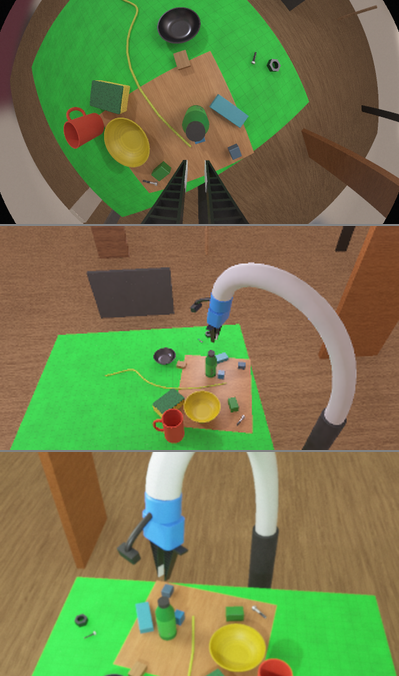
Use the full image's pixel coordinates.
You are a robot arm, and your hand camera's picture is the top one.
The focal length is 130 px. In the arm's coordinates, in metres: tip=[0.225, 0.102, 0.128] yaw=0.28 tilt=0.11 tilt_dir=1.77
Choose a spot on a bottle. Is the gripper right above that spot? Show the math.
Bottle: at (195, 127)
Where the gripper would land: (196, 139)
Error right in the picture ≈ -0.001 m
Error up in the picture ≈ 0.020 m
Picture right, in the arm's axes = (cos(yaw), sin(yaw)) = (cos(0.28), sin(0.28)) = (0.961, 0.276)
Picture up, in the arm's axes = (-sin(yaw), cos(yaw)) = (-0.276, 0.961)
Move = error right × picture right + error up × picture up = -0.001 × (0.961, 0.276) + 0.020 × (-0.276, 0.961) = (-0.006, 0.019) m
Goal = tip + move = (0.225, 0.102) + (-0.006, 0.019) = (0.219, 0.121) m
Distance to move = √((-0.006)² + 0.019²) = 0.01992 m
Lined up (within 0.02 m)? 0.01992 < 0.02, so yes
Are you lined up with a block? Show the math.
Block: at (229, 111)
Where the gripper would land: (196, 139)
Error right in the picture ≈ 0.078 m
Error up in the picture ≈ 0.025 m
Picture right, in the arm's axes = (cos(yaw), sin(yaw)) = (cos(0.28), sin(0.28)) = (0.961, 0.276)
Picture up, in the arm's axes = (-sin(yaw), cos(yaw)) = (-0.276, 0.961)
Move = error right × picture right + error up × picture up = 0.078 × (0.961, 0.276) + 0.025 × (-0.276, 0.961) = (0.068, 0.046) m
Goal = tip + move = (0.225, 0.102) + (0.068, 0.046) = (0.293, 0.148) m
Distance to move = √(0.068² + 0.046²) = 0.082 m
Lined up (within 0.02 m)? 0.082 ≥ 0.02, so no
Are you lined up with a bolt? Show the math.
Bolt: at (254, 58)
Where the gripper would land: (196, 139)
Error right in the picture ≈ 0.143 m
Error up in the picture ≈ 0.159 m
Picture right, in the arm's axes = (cos(yaw), sin(yaw)) = (cos(0.28), sin(0.28)) = (0.961, 0.276)
Picture up, in the arm's axes = (-sin(yaw), cos(yaw)) = (-0.276, 0.961)
Move = error right × picture right + error up × picture up = 0.143 × (0.961, 0.276) + 0.159 × (-0.276, 0.961) = (0.094, 0.192) m
Goal = tip + move = (0.225, 0.102) + (0.094, 0.192) = (0.319, 0.294) m
Distance to move = √(0.094² + 0.192²) = 0.214 m
Lined up (within 0.02 m)? 0.214 ≥ 0.02, so no
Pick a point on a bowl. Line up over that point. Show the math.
Bowl: at (126, 142)
Where the gripper would land: (196, 139)
Error right in the picture ≈ -0.198 m
Error up in the picture ≈ -0.073 m
Picture right, in the arm's axes = (cos(yaw), sin(yaw)) = (cos(0.28), sin(0.28)) = (0.961, 0.276)
Picture up, in the arm's axes = (-sin(yaw), cos(yaw)) = (-0.276, 0.961)
Move = error right × picture right + error up × picture up = -0.198 × (0.961, 0.276) + (-0.073) × (-0.276, 0.961) = (-0.170, -0.125) m
Goal = tip + move = (0.225, 0.102) + (-0.170, -0.125) = (0.055, -0.023) m
Distance to move = √((-0.170)² + (-0.125)²) = 0.211 m
Lined up to begin with (within 0.02 m)? 0.211 ≥ 0.02, so no
